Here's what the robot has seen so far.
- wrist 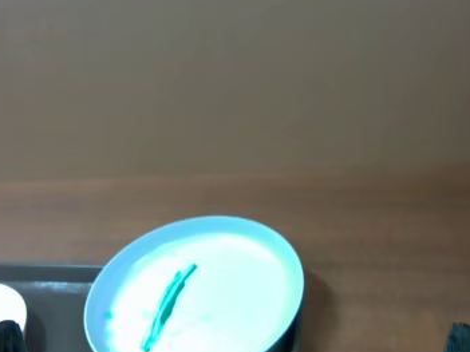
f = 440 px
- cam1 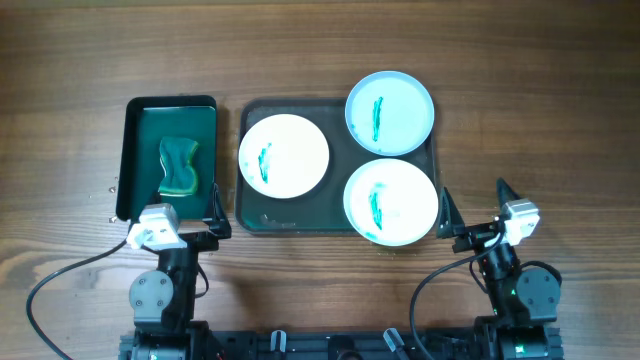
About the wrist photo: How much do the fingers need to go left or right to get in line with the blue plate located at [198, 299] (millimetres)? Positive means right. -32
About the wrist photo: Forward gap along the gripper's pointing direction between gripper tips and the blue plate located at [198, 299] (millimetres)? 227
